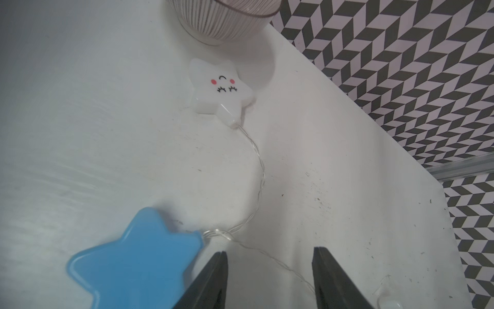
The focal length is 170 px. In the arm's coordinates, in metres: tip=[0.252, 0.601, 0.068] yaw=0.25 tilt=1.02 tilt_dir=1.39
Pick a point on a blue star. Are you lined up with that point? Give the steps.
Blue star: pixel (137, 256)
Where the gripper would land if lowered straight down: (216, 251)
Error right in the image ~ -0.052 m
Error up in the image ~ -0.001 m
Image right, in the arm's axes = (cos(yaw), sin(yaw)) = (cos(0.25), sin(0.25)) = (0.969, 0.247)
Image up, in the arm's axes = (-sin(yaw), cos(yaw)) = (-0.247, 0.969)
Move = error right * image right + error up * image up = -0.052 * (0.969, 0.247) + (-0.001) * (-0.247, 0.969) = (-0.050, -0.014) m
Target = tip + move = (0.252, 0.601) + (-0.050, -0.014) = (0.202, 0.587) m
Distance to move = sqrt((-0.050)**2 + (-0.014)**2) = 0.052 m
Lined up (within 0.02 m)? 0.052 >= 0.02, so no
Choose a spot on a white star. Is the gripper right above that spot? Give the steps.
White star: pixel (220, 90)
Where the gripper would land if lowered straight down: (216, 251)
Error right in the image ~ -0.015 m (measured parallel to the ground, though from here the point appears right of the landing spot)
Error up in the image ~ 0.128 m
Image right, in the arm's axes = (cos(yaw), sin(yaw)) = (cos(0.25), sin(0.25)) = (0.969, 0.247)
Image up, in the arm's axes = (-sin(yaw), cos(yaw)) = (-0.247, 0.969)
Move = error right * image right + error up * image up = -0.015 * (0.969, 0.247) + 0.128 * (-0.247, 0.969) = (-0.046, 0.120) m
Target = tip + move = (0.252, 0.601) + (-0.046, 0.120) = (0.206, 0.721) m
Distance to move = sqrt((-0.046)**2 + 0.120**2) = 0.129 m
Lined up (within 0.02 m)? 0.129 >= 0.02, so no
